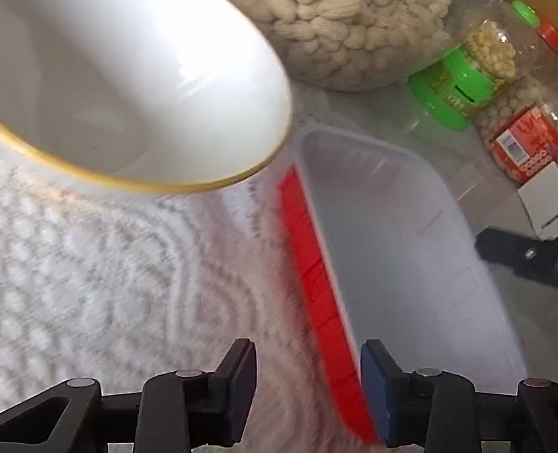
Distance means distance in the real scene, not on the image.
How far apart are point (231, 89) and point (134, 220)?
73mm

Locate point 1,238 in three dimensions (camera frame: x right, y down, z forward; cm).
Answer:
(-11.0, 0.4, 17.4)

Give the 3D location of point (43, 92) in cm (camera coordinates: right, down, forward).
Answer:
(-11.7, -6.6, 21.9)

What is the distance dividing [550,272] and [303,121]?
19.2 cm

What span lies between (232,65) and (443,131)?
0.31 metres

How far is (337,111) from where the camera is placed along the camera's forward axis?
0.36m

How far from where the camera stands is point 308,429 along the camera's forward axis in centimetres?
20.1

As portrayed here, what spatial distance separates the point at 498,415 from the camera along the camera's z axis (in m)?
0.09

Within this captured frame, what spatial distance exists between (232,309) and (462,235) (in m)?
0.14

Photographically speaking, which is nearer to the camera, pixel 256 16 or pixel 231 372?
pixel 231 372

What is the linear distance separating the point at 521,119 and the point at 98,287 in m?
0.45

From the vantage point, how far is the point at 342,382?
196 millimetres

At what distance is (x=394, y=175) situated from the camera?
0.972ft

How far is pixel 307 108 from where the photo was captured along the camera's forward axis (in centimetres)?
33.8

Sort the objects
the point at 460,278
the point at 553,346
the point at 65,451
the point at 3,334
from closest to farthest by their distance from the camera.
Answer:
the point at 65,451, the point at 3,334, the point at 460,278, the point at 553,346

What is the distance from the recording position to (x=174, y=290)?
20.6 cm

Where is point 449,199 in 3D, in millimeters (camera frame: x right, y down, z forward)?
(102, -16, 284)

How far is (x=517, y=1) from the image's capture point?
1.341ft

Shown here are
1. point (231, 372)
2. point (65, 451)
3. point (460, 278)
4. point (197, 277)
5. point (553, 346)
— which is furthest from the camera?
point (553, 346)

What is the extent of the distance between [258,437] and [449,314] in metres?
0.14

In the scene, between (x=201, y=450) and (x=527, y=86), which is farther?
(x=527, y=86)

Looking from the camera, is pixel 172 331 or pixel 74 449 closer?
pixel 74 449

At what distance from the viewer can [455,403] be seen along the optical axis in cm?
8.6
